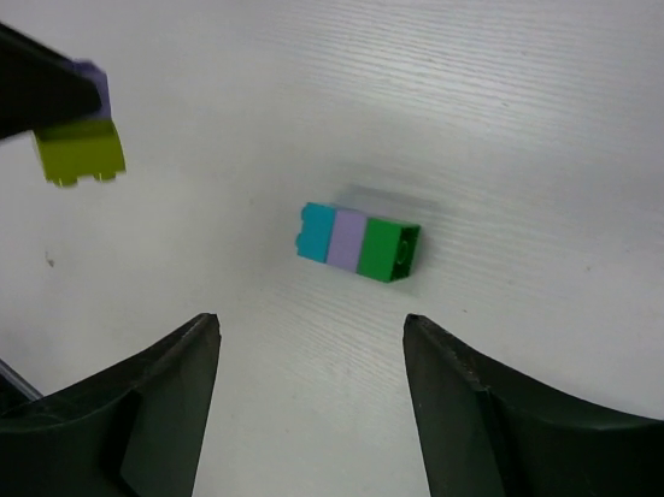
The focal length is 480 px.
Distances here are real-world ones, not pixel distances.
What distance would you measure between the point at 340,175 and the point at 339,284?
6.7 centimetres

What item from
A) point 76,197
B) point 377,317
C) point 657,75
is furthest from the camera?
point 76,197

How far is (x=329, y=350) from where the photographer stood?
299 mm

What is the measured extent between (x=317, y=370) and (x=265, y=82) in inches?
7.52

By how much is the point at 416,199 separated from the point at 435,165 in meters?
0.021

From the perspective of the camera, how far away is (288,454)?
1.041ft

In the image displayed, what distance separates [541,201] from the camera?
0.779 ft

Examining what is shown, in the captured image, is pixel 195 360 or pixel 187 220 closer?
pixel 195 360

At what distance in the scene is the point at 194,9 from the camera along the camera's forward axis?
34.0 centimetres

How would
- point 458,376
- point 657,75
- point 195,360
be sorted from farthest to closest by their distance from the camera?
point 657,75 > point 195,360 > point 458,376

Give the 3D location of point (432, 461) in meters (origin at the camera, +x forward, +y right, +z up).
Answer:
(0.116, 0.025, -0.052)

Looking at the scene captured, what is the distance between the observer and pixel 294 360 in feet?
1.023

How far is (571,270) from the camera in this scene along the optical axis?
23.3 centimetres

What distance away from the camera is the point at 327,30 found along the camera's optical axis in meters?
0.290

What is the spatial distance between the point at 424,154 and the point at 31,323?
16.82 inches

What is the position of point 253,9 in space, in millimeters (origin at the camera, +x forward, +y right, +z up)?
(314, -52, 159)

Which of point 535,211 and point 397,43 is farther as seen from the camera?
point 397,43

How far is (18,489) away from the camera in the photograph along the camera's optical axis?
5.3 centimetres

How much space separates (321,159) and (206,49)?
0.126 metres

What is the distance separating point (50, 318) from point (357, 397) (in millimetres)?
332

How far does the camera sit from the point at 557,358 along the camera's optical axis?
237 mm

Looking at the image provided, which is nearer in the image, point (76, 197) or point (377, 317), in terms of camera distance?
point (377, 317)

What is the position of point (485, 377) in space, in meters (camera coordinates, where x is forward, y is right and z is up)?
(0.091, 0.029, -0.025)
